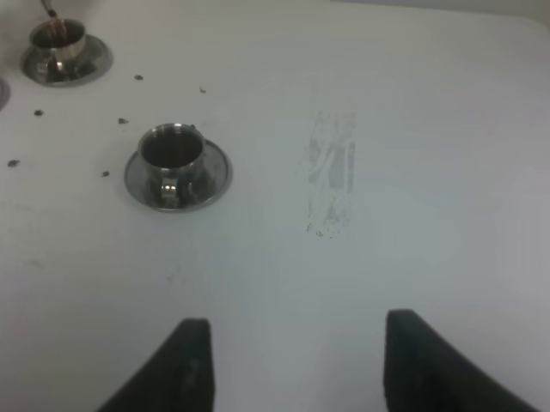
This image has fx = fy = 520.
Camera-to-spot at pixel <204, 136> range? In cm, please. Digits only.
50.8
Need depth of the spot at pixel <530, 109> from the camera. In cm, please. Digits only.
54.3
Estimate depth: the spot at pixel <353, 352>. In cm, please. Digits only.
36.8
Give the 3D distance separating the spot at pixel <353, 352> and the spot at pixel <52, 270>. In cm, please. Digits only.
23.8
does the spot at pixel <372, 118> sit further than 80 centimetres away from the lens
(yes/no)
No.
